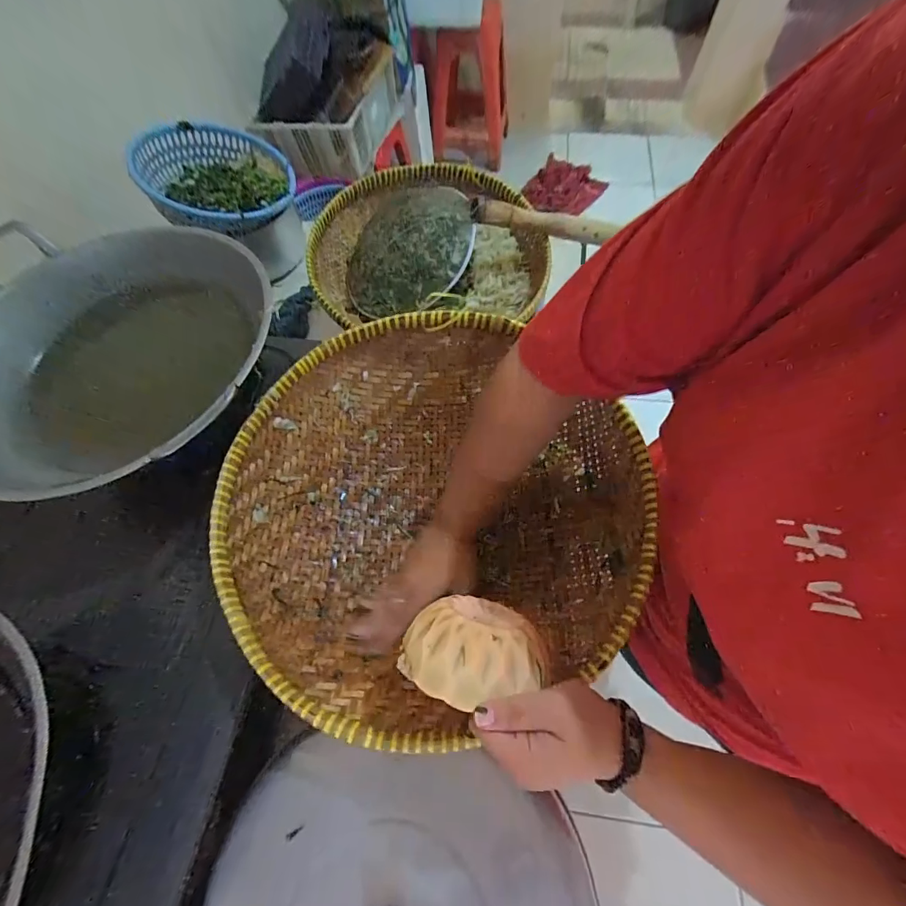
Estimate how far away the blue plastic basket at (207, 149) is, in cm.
74.3
